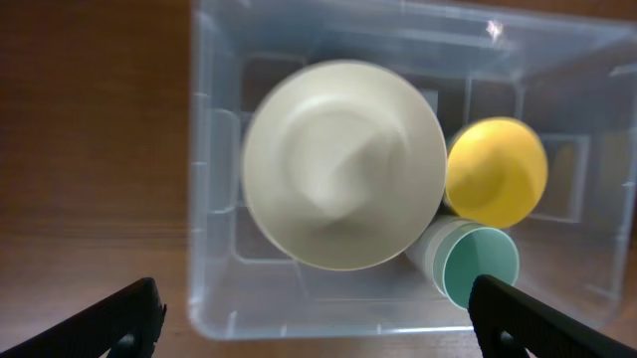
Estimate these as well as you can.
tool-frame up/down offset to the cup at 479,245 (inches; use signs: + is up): -4.5
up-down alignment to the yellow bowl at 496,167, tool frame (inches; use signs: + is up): -3.2
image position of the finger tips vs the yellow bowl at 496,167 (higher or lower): lower
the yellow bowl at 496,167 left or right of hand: right
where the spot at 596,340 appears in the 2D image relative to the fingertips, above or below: below
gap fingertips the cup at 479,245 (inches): 10.0
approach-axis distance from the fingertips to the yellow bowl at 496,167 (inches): 10.9
